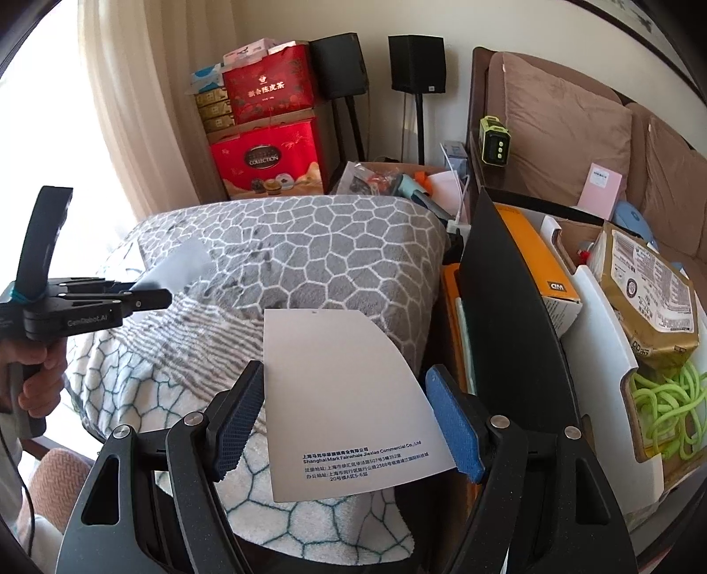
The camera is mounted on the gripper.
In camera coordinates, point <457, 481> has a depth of 177mm.
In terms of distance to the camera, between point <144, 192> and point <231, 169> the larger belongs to point <231, 169>.
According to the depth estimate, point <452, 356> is 258mm from the camera.
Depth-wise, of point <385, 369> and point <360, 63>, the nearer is point <385, 369>.
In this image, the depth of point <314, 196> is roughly 392mm.
